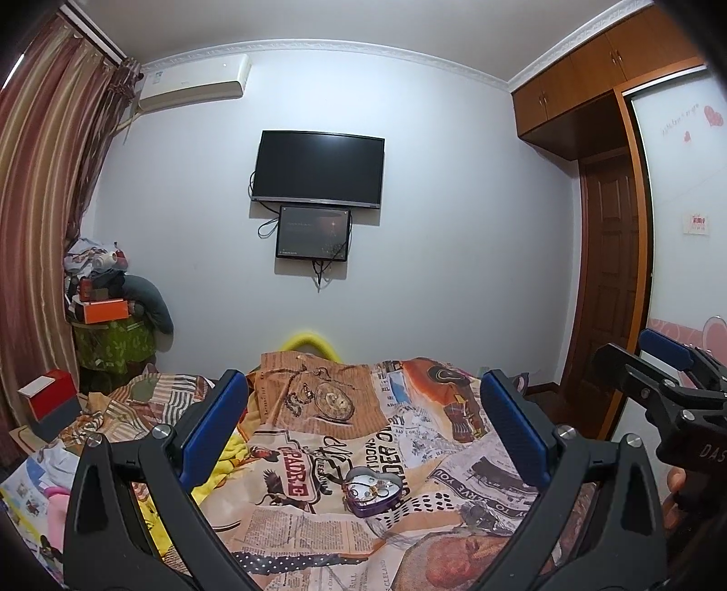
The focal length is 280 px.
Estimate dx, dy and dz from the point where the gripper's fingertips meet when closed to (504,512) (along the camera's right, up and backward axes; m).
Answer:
(0.215, -0.302, -0.158)

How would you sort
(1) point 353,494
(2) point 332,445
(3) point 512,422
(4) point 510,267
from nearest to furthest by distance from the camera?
(3) point 512,422 < (1) point 353,494 < (2) point 332,445 < (4) point 510,267

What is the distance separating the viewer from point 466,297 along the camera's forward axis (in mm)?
1741

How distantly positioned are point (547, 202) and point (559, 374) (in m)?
1.457

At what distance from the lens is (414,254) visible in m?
1.653

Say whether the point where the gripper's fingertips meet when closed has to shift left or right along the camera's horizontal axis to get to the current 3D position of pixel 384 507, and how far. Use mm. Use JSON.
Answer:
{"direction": "right", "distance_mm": 33}

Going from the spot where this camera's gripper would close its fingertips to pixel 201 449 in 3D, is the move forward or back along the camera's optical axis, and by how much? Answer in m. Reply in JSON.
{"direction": "back", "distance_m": 0.057}

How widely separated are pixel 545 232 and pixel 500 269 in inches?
22.16

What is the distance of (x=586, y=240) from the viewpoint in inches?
66.88

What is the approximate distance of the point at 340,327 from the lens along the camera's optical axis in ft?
5.371

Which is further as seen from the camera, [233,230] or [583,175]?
[583,175]

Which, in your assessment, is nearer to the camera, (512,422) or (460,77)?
(512,422)

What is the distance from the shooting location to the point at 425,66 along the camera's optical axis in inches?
59.30

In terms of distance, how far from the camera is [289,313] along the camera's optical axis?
1.582 metres

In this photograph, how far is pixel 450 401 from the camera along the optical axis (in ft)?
2.678

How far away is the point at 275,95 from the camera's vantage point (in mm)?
1398

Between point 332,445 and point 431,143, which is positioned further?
point 431,143

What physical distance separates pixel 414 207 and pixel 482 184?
538 mm

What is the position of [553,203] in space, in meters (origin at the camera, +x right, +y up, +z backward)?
(1.511, 0.717, -1.782)

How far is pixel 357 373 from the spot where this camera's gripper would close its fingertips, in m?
0.901

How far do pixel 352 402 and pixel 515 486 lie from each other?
55.0 centimetres

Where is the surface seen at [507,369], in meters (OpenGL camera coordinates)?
(1.093, -0.586, -1.876)

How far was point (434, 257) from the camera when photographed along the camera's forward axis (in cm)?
167.4

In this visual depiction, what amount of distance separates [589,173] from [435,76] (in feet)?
4.808

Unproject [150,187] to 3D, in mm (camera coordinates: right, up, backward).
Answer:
(-1407, 693, -1337)

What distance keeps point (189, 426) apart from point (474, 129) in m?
2.126

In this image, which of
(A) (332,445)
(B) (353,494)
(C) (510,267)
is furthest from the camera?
(C) (510,267)
